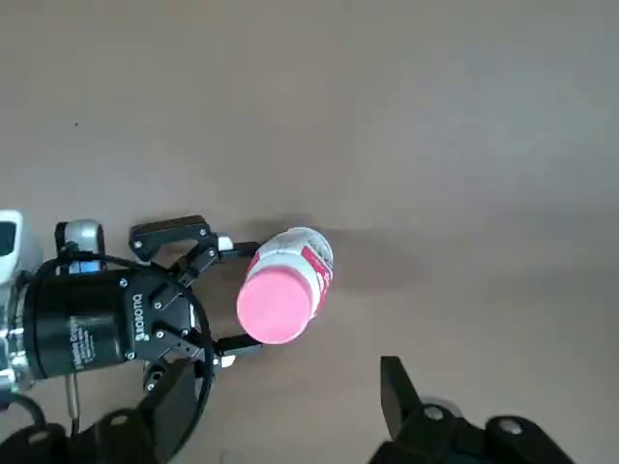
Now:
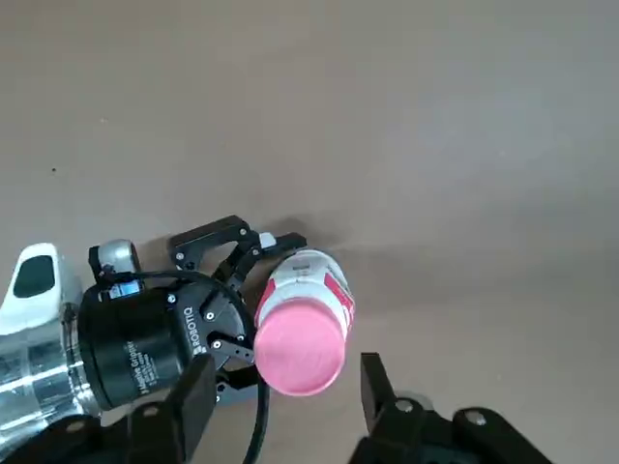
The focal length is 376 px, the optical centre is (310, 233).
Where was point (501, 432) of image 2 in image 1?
on the gripper
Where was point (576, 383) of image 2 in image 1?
[531, 359]
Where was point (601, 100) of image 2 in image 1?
[585, 107]
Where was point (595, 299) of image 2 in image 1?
[557, 287]
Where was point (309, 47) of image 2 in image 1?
[323, 31]
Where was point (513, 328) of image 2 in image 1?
[481, 306]
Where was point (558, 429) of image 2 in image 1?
[510, 398]
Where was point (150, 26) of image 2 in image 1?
out of view
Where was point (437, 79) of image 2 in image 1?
[439, 73]
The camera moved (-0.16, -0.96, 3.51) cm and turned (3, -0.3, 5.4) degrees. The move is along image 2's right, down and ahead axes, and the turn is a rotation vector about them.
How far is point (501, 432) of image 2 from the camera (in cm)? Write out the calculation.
Match in image 1: it moves with the camera, so can't triangulate
Estimated depth ≈ 9.2 cm
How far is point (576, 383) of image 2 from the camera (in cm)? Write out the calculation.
Match in image 1: (531, 359)
Lens distortion: small
Corrected for the turn = (531, 359) rotated by (-3, 0.3, -5.4) degrees = (550, 360)
Parallax in x = 550 − 576 = -26 px
Pixels from centre = 550 − 310 = 240 px
Depth = (focal length × move right − pixels from centre × move ahead) / parallax = (376 × (-0.16) − 240 × 3.51) / (-26) = (-60.16 − 842.4) / (-26) = -902.56 / (-26) = 34.7 cm
